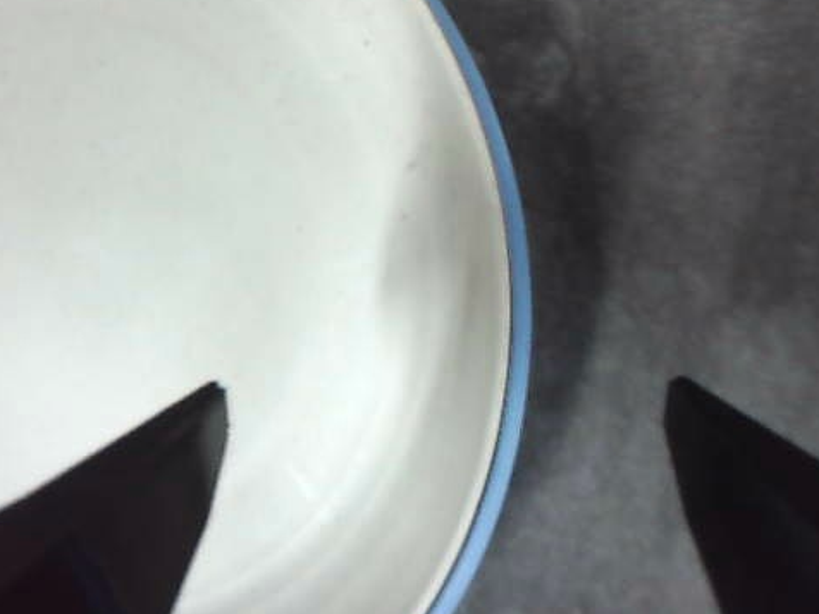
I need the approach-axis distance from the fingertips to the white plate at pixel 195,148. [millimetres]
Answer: 65 millimetres.
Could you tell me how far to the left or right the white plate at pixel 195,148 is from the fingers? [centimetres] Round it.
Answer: Left 6 centimetres.
